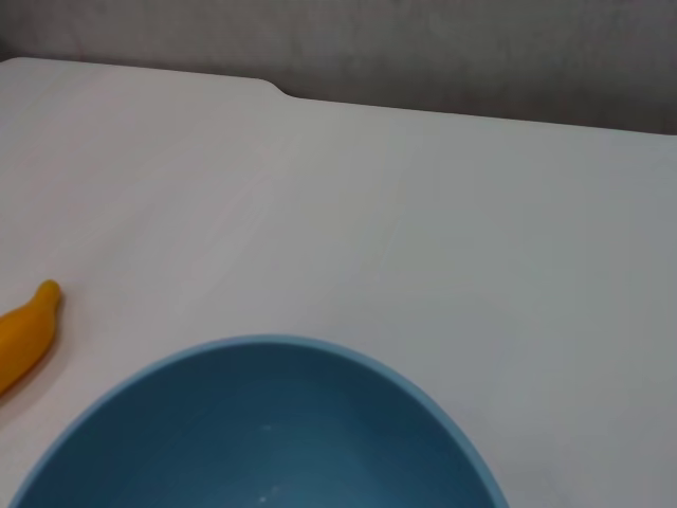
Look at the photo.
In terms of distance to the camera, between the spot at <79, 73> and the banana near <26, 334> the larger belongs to the spot at <79, 73>.
